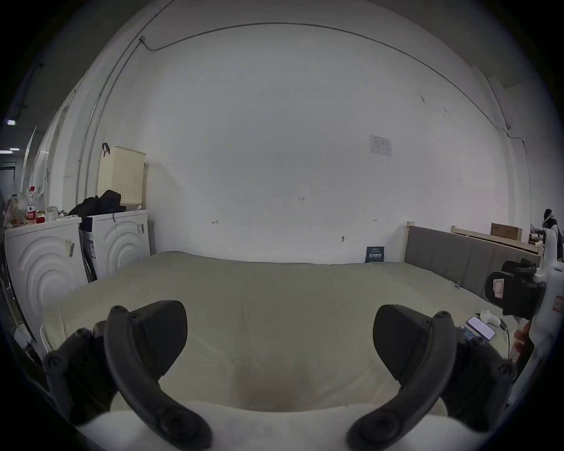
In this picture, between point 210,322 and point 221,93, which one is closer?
point 210,322

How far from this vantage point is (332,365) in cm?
31.8

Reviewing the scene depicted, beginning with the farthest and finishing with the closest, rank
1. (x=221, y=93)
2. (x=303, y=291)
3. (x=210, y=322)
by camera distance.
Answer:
(x=221, y=93) > (x=303, y=291) > (x=210, y=322)

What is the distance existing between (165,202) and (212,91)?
41.34 inches

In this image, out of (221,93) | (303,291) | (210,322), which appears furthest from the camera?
(221,93)

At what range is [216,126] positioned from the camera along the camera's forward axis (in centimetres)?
110.2

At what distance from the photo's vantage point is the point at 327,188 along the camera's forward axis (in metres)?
1.176

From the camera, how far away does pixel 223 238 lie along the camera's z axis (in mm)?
1205

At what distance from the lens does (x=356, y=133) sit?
3.696ft

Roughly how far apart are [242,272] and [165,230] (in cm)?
84.9

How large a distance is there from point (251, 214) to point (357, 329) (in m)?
0.976

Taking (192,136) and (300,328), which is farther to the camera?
(192,136)

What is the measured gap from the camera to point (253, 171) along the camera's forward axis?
1.154 metres

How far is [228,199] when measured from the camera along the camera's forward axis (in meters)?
1.176

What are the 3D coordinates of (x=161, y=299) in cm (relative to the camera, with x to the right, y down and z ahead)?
(-48.9, 29.8, 51.7)

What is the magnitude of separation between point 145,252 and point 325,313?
1356 millimetres

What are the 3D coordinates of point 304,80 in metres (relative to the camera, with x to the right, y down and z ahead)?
(0.188, -1.243, 1.056)

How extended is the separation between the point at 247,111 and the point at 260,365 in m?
1.484

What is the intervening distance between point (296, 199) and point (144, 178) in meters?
1.390

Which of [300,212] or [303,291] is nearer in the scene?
[303,291]

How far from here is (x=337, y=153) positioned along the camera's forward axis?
3.764 feet

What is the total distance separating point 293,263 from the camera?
3.798 ft

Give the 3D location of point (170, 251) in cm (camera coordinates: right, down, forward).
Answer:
(-89.1, 19.9, 113.2)
